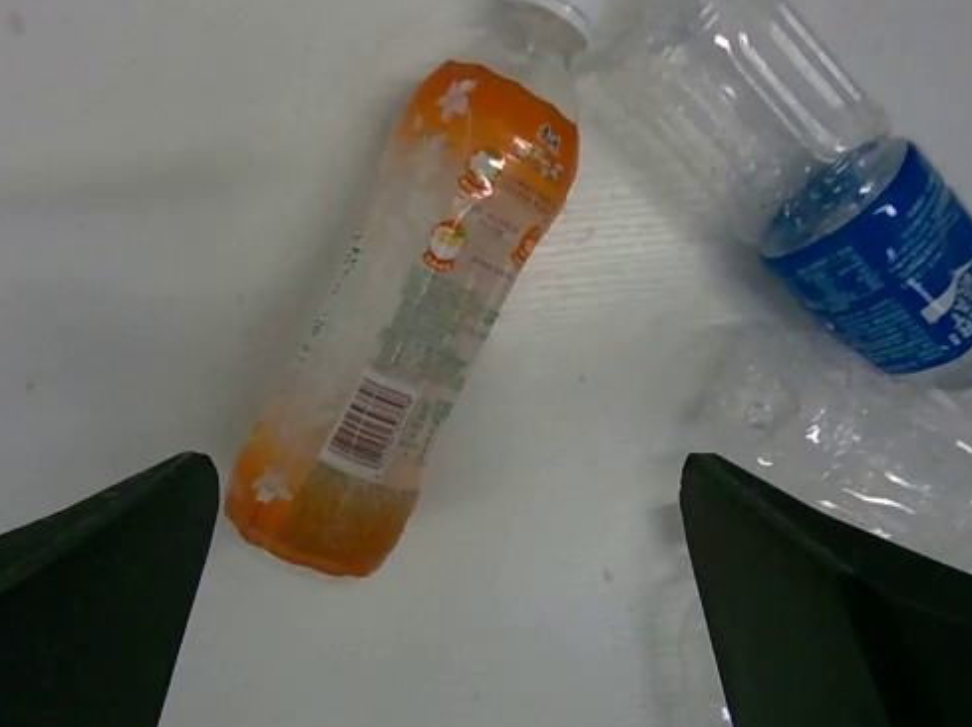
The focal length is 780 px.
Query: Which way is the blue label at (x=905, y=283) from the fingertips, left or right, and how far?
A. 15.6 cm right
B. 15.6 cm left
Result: A
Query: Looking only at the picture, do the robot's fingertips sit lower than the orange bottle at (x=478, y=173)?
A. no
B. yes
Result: B
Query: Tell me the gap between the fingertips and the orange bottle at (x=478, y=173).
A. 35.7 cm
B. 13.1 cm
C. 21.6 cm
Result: B
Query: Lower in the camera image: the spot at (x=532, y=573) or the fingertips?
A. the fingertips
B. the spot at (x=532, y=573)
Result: B
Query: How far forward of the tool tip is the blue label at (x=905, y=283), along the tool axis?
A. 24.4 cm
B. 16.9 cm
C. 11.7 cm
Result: C
